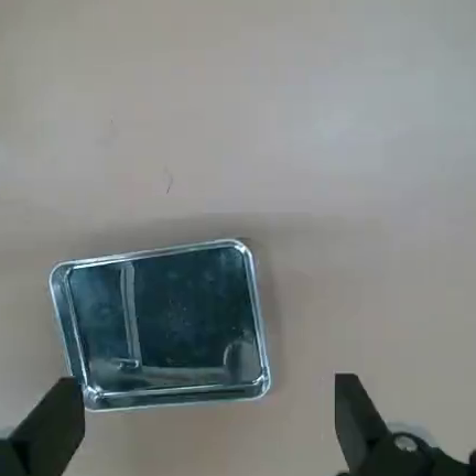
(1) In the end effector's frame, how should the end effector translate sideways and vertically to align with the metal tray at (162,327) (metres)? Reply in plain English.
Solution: Aligning the claw with the metal tray at (162,327) in gripper coordinates takes 0.088 m left and 0.120 m down.
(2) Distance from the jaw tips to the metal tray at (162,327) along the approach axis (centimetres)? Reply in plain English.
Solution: Ignoring sideways offset, the metal tray at (162,327) is ahead of the fingertips along the approach axis by 38.3 cm.
